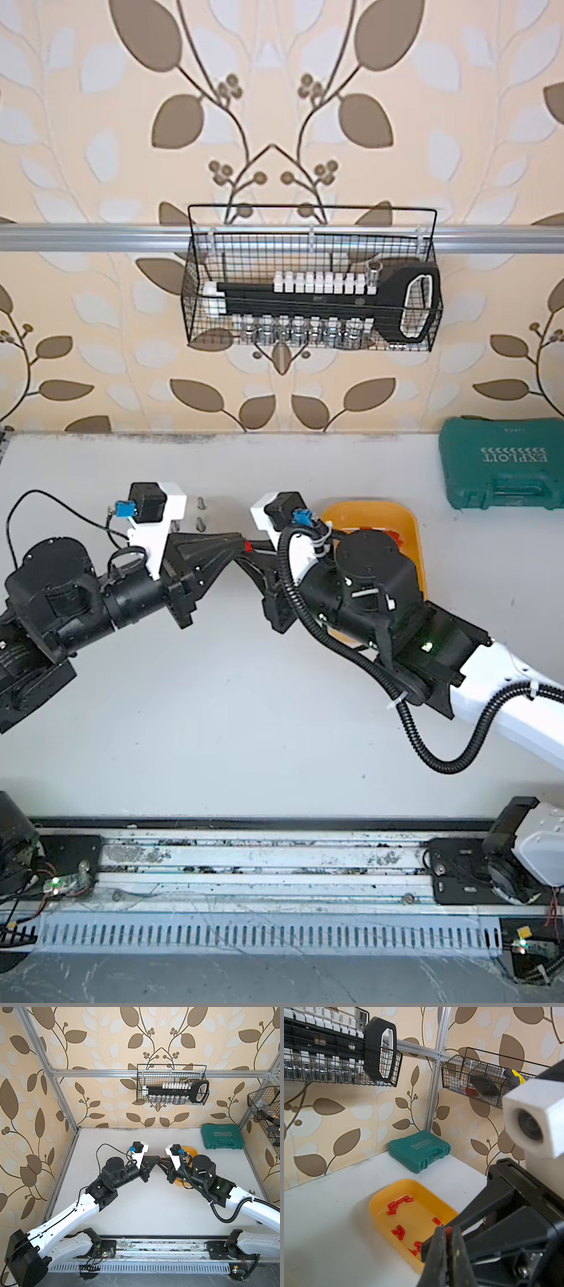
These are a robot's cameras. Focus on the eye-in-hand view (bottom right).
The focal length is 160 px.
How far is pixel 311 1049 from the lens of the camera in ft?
1.023

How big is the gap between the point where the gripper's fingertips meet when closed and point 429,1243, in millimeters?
23

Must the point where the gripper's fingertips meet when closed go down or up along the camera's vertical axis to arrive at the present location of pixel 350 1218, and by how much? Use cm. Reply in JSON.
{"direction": "down", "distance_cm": 13.1}

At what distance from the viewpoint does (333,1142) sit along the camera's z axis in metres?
0.584

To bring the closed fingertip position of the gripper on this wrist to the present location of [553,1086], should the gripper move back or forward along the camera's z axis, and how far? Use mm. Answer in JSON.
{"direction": "back", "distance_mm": 28}

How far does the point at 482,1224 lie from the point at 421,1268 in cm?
28.2

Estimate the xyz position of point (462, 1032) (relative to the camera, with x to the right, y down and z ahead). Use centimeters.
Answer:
(17.3, -46.8, 65.9)

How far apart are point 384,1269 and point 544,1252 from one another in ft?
1.242

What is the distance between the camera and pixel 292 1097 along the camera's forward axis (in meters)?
0.462

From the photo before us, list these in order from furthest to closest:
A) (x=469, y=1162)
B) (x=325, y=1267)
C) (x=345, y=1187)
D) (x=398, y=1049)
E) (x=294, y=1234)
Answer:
(x=469, y=1162)
(x=398, y=1049)
(x=345, y=1187)
(x=294, y=1234)
(x=325, y=1267)

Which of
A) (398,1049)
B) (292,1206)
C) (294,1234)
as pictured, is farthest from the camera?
(398,1049)

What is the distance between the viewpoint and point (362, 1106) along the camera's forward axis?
1.989ft

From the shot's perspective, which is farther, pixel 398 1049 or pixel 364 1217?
pixel 398 1049

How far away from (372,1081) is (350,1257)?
15.42 inches

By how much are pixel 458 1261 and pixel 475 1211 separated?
0.058 meters

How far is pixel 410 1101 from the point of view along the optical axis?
0.763 metres

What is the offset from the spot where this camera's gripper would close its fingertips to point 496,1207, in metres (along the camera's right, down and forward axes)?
(0.043, -0.005, 0.023)

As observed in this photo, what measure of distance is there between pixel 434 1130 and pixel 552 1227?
853mm

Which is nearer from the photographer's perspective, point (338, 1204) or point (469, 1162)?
point (338, 1204)

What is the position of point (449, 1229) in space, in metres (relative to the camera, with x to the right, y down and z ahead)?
(0.016, 0.045, 0.089)

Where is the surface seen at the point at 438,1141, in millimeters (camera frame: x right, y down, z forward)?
(75, -28, 778)

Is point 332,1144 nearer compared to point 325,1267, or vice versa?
point 325,1267

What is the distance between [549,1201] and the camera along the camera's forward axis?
0.100 m

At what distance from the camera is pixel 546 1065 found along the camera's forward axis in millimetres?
483

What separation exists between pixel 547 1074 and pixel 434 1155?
2.062 ft

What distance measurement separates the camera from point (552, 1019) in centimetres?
44.4

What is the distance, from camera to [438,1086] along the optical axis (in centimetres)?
81.7
